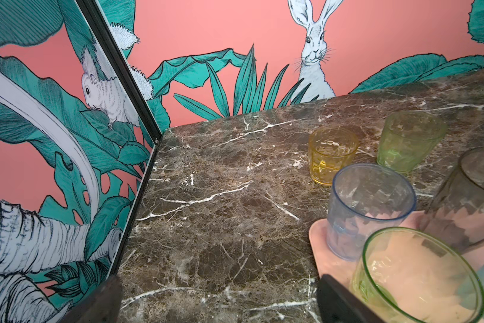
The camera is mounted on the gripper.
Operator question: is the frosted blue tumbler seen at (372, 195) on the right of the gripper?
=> yes
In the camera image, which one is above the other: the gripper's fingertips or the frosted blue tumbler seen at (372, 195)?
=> the frosted blue tumbler seen at (372, 195)
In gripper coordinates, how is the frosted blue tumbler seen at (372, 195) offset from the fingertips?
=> right by 0.215 metres, then down by 0.062 metres, then forward by 0.167 metres
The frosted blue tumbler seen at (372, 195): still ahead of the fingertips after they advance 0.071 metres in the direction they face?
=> yes
